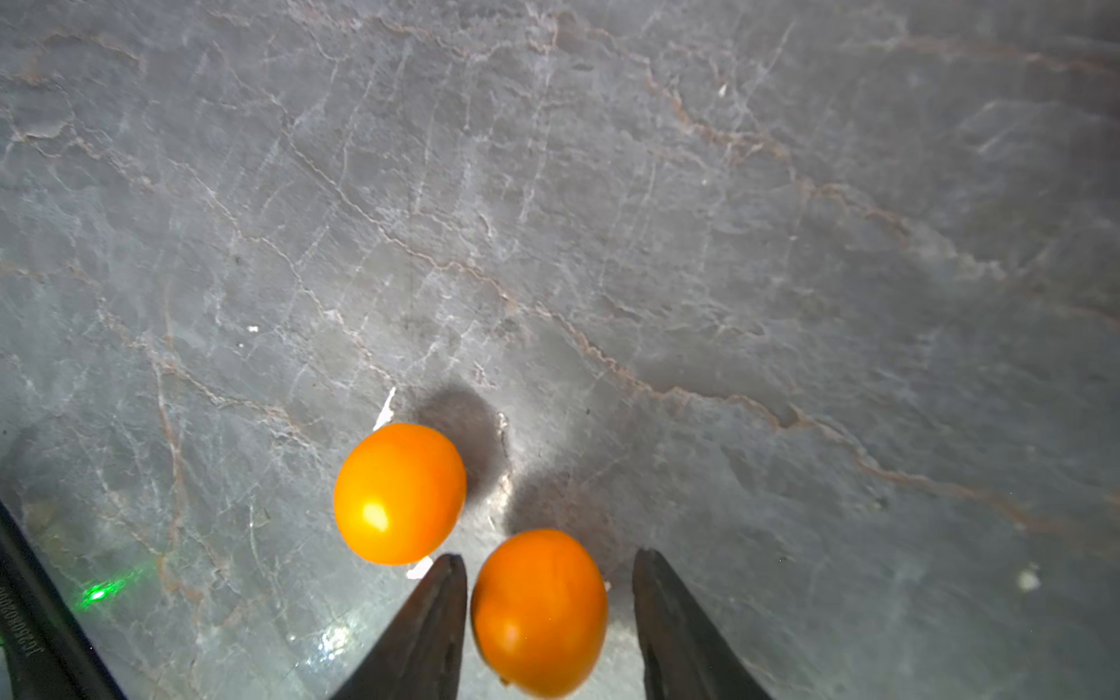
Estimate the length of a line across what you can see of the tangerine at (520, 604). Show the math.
Physical size ~ 3.1 cm
Edges: (473, 588), (605, 634)
Apparent size = sqrt((605 - 473)**2 + (634 - 588)**2) = 140 px
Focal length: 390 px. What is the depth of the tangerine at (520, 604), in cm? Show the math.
Distance from the camera = focal length * physical size / apparent size = 390 * 3.1 / 140 = 8.6 cm
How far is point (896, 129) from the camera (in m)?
0.090
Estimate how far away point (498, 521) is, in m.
0.116
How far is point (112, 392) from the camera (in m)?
0.157
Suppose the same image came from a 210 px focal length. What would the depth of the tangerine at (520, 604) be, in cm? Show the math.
Distance from the camera = focal length * physical size / apparent size = 210 * 3.1 / 140 = 4.7 cm
